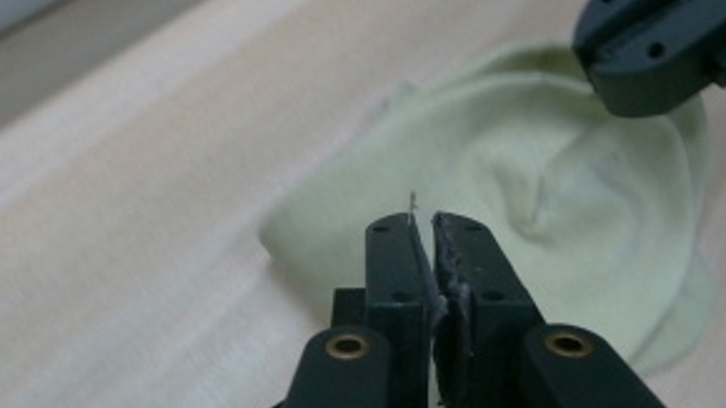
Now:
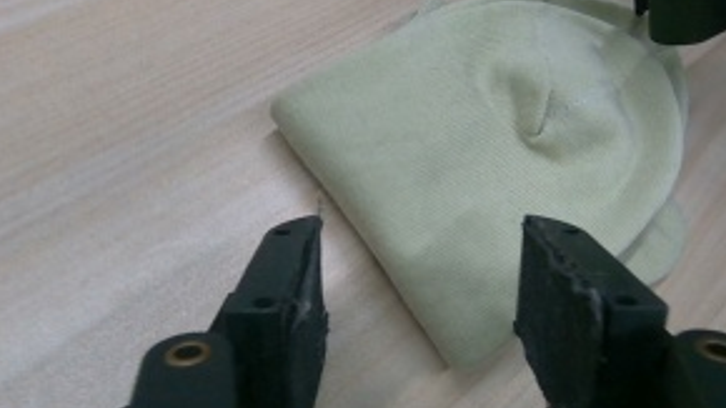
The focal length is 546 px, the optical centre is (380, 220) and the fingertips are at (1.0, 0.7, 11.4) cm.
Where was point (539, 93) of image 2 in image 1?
[527, 181]
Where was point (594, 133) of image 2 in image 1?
[591, 216]
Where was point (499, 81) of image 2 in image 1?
[484, 173]
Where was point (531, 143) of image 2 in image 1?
[527, 235]
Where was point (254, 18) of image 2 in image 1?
[231, 140]
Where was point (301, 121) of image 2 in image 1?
[289, 249]
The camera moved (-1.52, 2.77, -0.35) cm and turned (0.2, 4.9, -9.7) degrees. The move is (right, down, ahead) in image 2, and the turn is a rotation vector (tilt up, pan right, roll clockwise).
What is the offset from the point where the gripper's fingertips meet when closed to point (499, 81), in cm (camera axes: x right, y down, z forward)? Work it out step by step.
Same point in image 1: (484, 173)
Lens distortion: small
Without the rotation = (484, 173) rotated by (-0.2, -4.9, 9.7) degrees = (443, 190)
Shift in y = 190 - 81 = 109 px
Pixels from centre = 190 - 220 = -30 px
Depth = (focal length * move down - pixels from centre * move ahead) / shift = (546 * 2.77 - (-30) * (-0.35)) / 109 = (1512.42 - 10.5) / 109 = 1501.92 / 109 = 13.8 cm
Right of the camera = (x - centre x) * depth / focal length = (499 - 380) * 13.8 / 546 = 3.0 cm
Down from the camera = (y - centre y) * depth / focal length = (81 - 220) * 13.8 / 546 = -3.5 cm
From the fingertips = (right, down, depth) - fingertips = (3.0, -3.5, 13.8) - (1.0, 0.7, 11.4) = (2.0, -4.2, 2.4) cm
Between the fingers? no
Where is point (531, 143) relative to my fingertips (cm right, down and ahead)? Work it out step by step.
Same point in image 1: (527, 235)
Lens distortion: small
Without the rotation = (527, 235) rotated by (-0.2, -4.9, 9.7) degrees = (474, 257)
Shift in y = 257 - 143 = 114 px
Pixels from centre = 257 - 220 = 37 px
Depth = (focal length * move down - pixels from centre * move ahead) / shift = (546 * 2.77 - 37 * (-0.35)) / 114 = (1512.42 - (-12.95)) / 114 = 1525.37 / 114 = 13.4 cm
Right of the camera = (x - centre x) * depth / focal length = (531 - 380) * 13.4 / 546 = 3.7 cm
Down from the camera = (y - centre y) * depth / focal length = (143 - 220) * 13.4 / 546 = -1.9 cm
From the fingertips = (right, down, depth) - fingertips = (3.7, -1.9, 13.4) - (1.0, 0.7, 11.4) = (2.7, -2.6, 2.0) cm
Between the fingers? no
